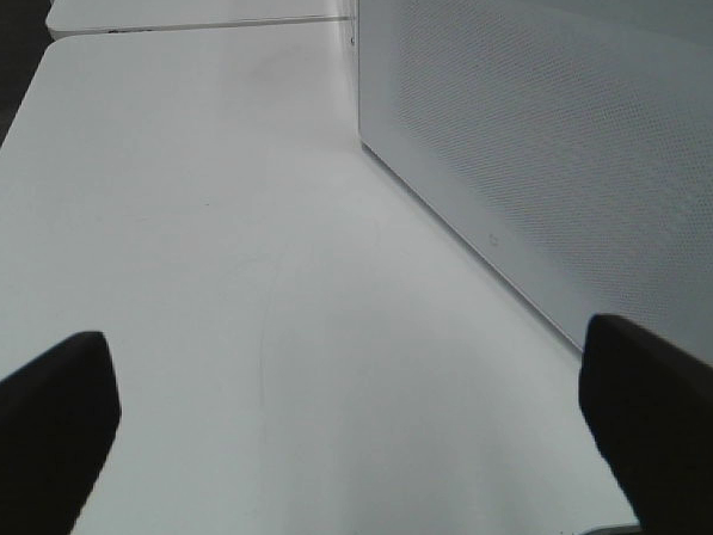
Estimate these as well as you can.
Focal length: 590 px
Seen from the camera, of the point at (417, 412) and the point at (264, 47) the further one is the point at (264, 47).
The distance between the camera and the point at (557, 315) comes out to 40.0cm.
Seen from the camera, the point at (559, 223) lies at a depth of 35.2cm.
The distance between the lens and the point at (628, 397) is 10.8cm.
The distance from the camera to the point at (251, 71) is 62.0cm.
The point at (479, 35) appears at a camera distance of 34.3cm.
